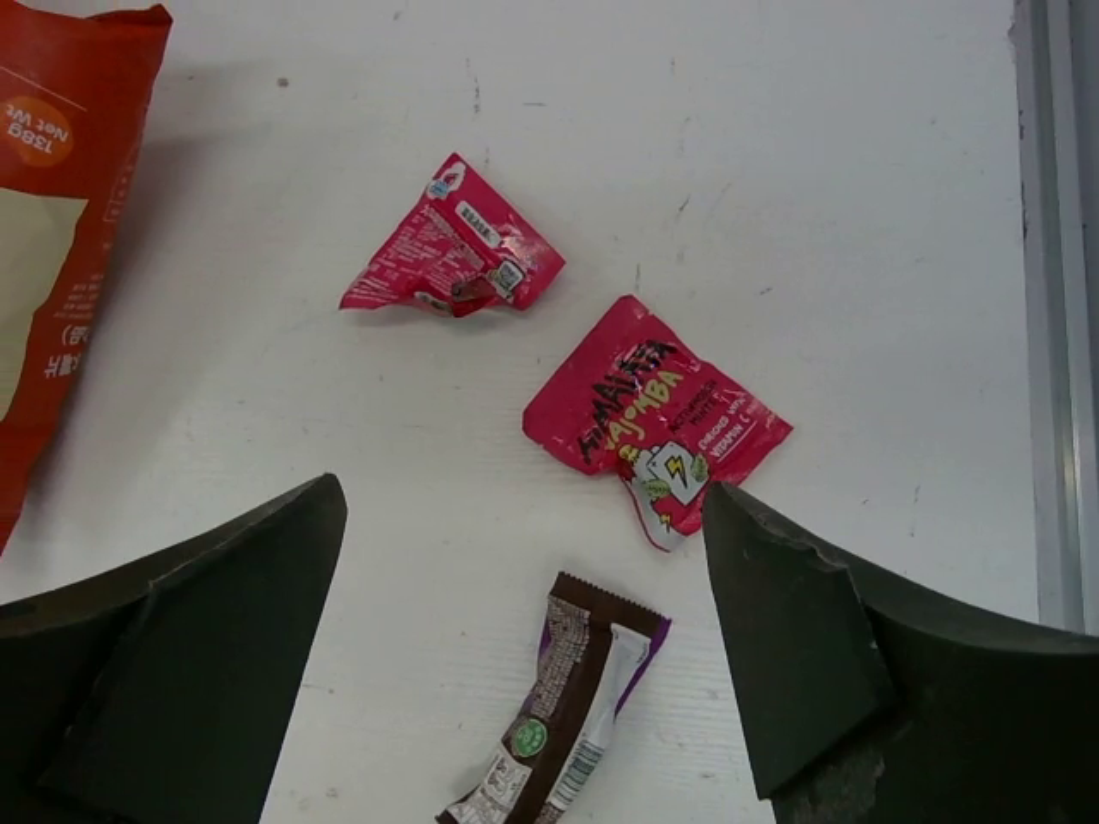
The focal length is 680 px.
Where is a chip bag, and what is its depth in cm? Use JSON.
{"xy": [639, 411], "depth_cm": 32.5}
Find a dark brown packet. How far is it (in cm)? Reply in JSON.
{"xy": [601, 639], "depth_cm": 30.2}
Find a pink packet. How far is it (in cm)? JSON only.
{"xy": [464, 253], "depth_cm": 33.1}
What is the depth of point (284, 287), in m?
0.360
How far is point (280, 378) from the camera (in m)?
0.354
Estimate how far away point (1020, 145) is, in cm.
33.4
